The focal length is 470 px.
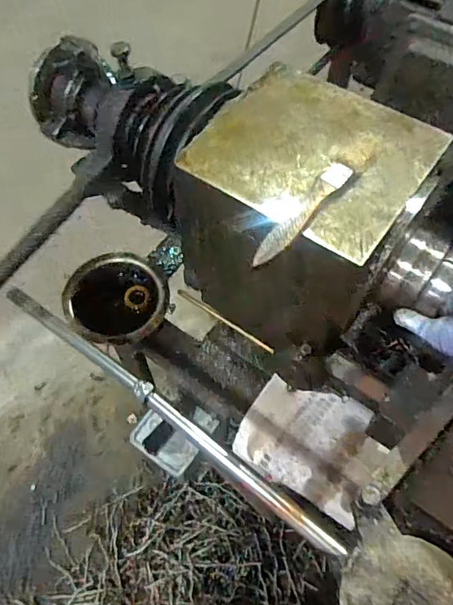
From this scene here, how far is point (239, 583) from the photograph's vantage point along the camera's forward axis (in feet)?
3.503

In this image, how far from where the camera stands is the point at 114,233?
791mm

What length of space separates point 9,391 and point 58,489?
0.339 metres

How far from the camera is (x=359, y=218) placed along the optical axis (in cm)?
35.9

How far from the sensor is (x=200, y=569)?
3.421 ft

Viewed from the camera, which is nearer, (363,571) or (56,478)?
(363,571)

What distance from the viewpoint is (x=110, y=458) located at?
1255 mm

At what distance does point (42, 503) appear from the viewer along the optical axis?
1.211 m

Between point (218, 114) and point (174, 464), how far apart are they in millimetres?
428

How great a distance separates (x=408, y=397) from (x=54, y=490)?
1089 millimetres

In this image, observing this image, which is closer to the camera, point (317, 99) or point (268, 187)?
point (268, 187)

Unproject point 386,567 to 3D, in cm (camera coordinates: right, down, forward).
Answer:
(12.1, 20.2, 36.0)

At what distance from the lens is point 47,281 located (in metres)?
0.694

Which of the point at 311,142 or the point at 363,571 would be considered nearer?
the point at 363,571

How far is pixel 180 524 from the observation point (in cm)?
111.5

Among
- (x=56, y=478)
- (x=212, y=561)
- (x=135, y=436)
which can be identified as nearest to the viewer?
(x=135, y=436)

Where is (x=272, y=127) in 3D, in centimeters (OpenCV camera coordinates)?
(3.8, -14.8, 41.2)

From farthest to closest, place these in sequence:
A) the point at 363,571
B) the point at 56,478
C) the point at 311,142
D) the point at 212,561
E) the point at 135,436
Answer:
the point at 56,478
the point at 212,561
the point at 135,436
the point at 311,142
the point at 363,571

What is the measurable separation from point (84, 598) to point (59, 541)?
0.500ft

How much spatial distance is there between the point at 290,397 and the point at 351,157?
0.993ft

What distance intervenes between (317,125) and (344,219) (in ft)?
0.333

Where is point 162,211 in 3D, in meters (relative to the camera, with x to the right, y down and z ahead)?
(-0.064, -0.090, 0.475)

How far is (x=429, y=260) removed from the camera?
0.397 meters
